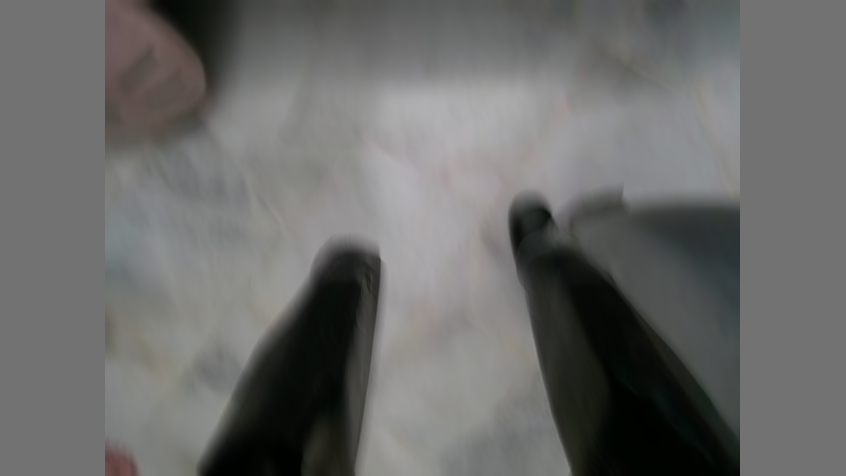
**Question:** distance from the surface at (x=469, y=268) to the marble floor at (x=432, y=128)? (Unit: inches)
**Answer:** 9.0 in

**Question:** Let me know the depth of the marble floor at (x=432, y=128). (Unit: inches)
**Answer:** 25.1 in

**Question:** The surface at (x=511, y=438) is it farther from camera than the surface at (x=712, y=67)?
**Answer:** yes

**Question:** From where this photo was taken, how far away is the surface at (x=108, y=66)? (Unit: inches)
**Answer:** 21.0 in

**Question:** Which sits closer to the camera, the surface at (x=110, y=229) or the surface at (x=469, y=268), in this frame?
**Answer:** the surface at (x=469, y=268)

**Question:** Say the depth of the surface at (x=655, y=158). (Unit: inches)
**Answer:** 23.1 in

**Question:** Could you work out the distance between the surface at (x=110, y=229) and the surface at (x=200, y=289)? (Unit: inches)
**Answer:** 8.7 in

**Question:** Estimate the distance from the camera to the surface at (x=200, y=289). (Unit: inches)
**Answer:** 29.0 in

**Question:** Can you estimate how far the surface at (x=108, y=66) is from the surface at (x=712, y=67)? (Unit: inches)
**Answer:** 32.7 in

